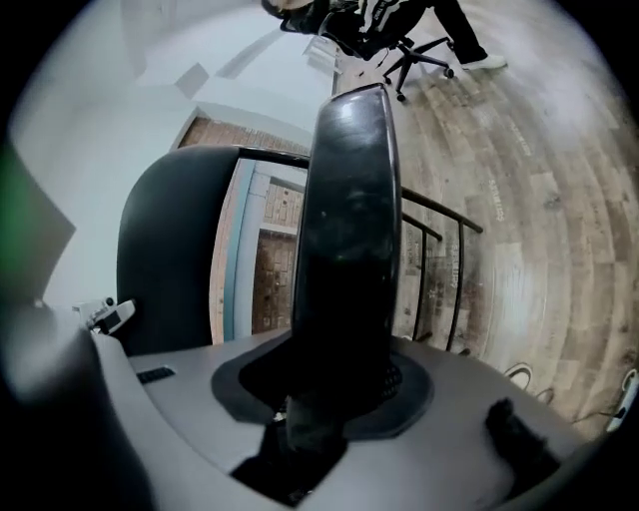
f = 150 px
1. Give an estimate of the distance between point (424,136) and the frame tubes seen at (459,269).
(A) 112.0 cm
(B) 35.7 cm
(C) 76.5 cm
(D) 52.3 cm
C
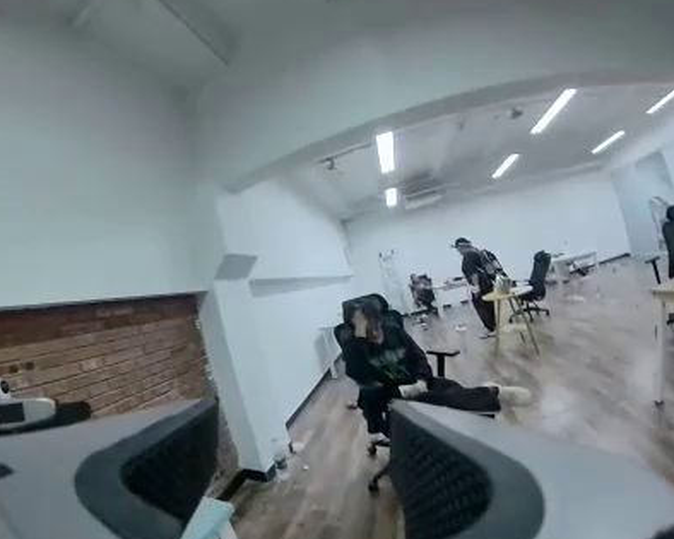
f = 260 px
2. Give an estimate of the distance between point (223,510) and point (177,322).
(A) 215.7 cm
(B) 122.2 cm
B
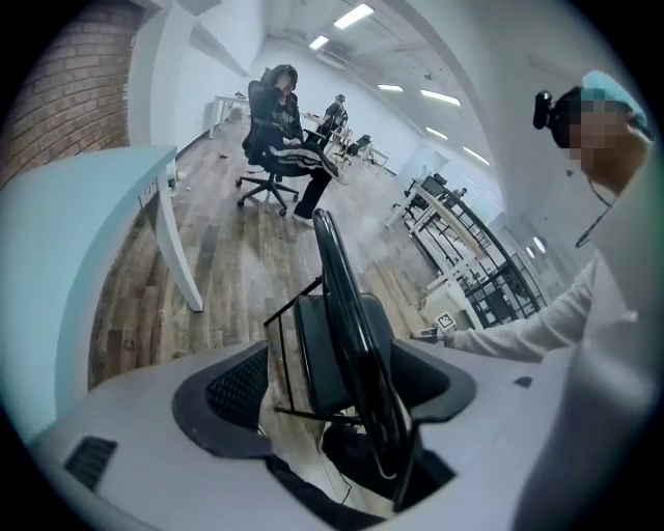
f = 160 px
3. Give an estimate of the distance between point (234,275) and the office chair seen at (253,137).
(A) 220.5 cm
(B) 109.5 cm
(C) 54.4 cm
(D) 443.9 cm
B
